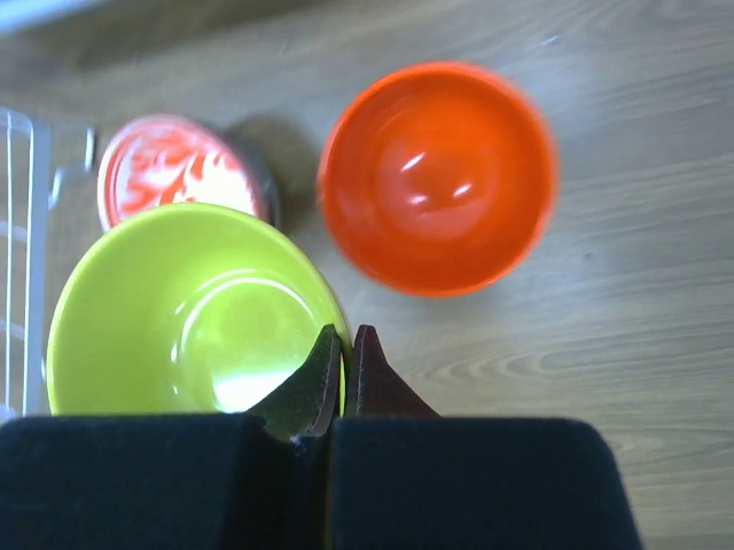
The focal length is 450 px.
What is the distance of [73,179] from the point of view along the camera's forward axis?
35.7cm

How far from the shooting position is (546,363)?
0.327 meters

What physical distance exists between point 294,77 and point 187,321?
0.196 meters

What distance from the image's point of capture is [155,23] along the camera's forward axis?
1.014 feet

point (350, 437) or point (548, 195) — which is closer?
point (350, 437)

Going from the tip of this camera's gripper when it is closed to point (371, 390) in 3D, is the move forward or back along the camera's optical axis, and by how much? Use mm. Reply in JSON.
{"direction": "back", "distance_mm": 59}

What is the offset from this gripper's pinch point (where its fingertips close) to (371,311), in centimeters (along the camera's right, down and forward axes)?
(0.7, 0.6, 19.3)

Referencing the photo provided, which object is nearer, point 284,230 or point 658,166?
point 658,166

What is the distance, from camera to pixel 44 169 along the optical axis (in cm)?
30.4

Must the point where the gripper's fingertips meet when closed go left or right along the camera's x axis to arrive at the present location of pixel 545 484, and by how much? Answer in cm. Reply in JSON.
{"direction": "right", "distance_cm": 1.8}

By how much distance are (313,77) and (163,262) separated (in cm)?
19.0

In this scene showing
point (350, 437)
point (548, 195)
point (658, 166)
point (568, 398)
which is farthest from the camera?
point (568, 398)

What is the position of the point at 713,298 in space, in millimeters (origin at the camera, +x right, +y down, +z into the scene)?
(226, 14, 293)

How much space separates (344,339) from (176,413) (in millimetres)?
101

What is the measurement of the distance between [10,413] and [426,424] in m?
0.560

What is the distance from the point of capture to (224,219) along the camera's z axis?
142 millimetres

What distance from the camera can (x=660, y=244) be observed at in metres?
0.290

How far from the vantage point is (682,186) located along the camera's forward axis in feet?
0.909

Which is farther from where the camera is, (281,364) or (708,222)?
(708,222)

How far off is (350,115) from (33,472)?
18.9 centimetres

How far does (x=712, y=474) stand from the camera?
32.8 centimetres

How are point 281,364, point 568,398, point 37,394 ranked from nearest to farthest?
point 281,364 → point 568,398 → point 37,394

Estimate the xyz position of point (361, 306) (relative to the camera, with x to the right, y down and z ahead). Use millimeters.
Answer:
(-6, 22, 342)

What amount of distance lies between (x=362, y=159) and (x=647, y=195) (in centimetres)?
18.8

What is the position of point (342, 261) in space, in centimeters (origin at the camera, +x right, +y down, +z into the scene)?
(-2.1, -1.2, 33.4)

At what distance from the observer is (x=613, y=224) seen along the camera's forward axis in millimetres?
291

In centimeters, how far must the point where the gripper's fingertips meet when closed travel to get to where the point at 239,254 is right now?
5.5
